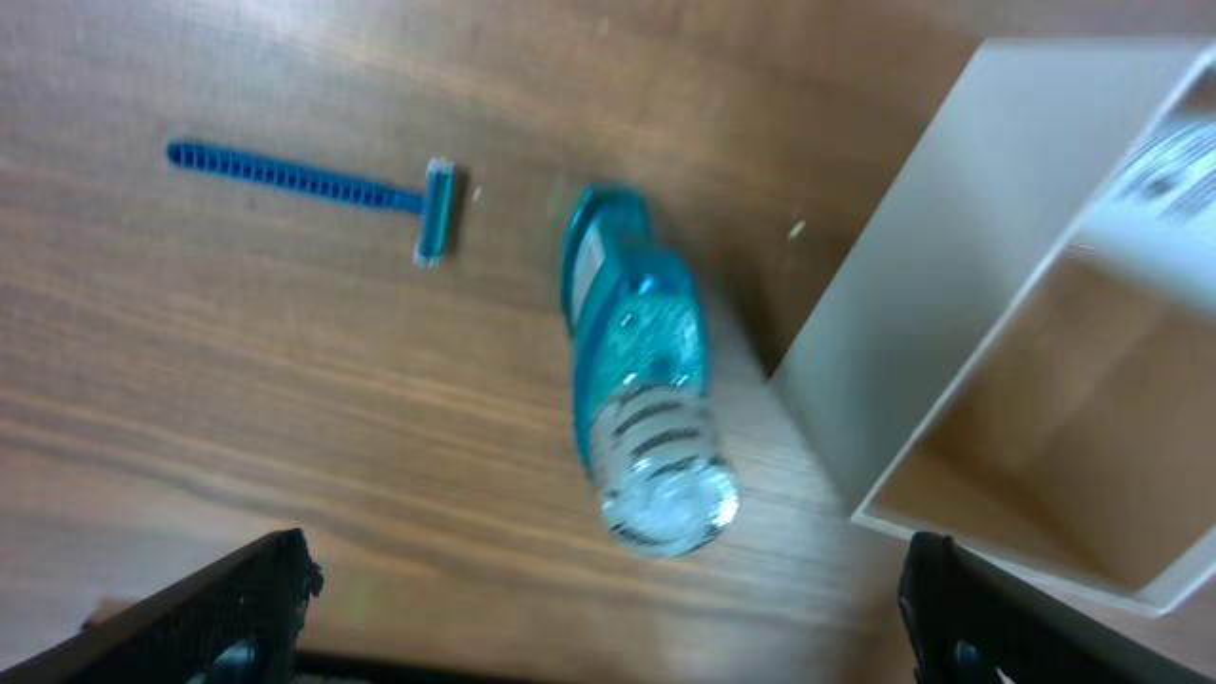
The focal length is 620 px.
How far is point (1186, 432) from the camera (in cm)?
30.7
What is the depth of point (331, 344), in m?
0.30
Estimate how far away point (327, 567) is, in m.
0.36
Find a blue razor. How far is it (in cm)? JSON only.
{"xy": [196, 154], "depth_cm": 25.7}
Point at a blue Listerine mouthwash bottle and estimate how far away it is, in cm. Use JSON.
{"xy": [635, 316], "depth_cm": 16.4}
